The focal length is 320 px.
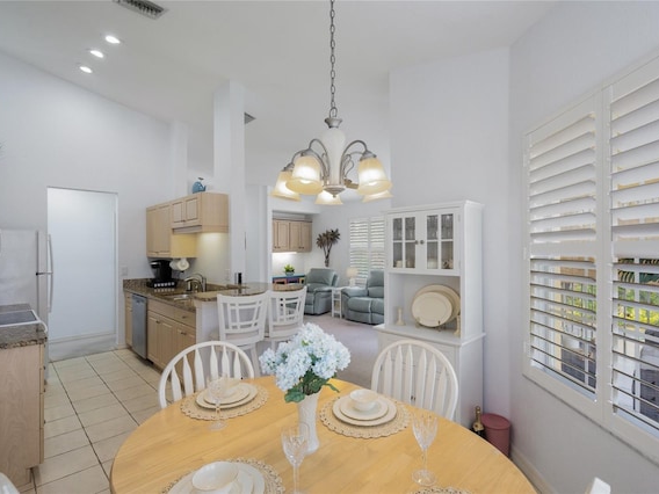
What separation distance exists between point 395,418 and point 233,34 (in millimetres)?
2945

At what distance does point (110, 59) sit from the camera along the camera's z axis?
3529 millimetres

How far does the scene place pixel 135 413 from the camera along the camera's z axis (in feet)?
9.84

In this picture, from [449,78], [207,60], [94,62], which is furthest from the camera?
[94,62]

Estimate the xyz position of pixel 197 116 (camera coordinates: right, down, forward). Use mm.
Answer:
(-1834, -1827, 4600)

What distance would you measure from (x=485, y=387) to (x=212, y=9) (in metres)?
3.50

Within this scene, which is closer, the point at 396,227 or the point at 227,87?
the point at 396,227

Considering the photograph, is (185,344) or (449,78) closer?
(449,78)

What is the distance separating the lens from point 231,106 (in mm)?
3540

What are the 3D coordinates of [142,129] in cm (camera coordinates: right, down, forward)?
(-278, -175, 492)

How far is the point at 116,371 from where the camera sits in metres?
3.98

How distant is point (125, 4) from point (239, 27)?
828mm

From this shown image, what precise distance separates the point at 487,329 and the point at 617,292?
1.09 m

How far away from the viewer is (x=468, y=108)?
8.37ft

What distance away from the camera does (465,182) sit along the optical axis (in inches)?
101

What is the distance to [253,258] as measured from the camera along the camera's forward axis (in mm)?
7366

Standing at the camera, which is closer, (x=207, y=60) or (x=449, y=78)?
(x=449, y=78)

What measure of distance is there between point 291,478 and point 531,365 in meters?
1.77

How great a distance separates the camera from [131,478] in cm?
104

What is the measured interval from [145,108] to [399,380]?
4.95 metres

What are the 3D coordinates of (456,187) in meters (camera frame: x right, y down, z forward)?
(1.04, -0.49, 2.60)

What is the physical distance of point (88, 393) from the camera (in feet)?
11.2

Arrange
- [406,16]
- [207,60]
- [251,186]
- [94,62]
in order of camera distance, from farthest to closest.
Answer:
[251,186], [94,62], [207,60], [406,16]
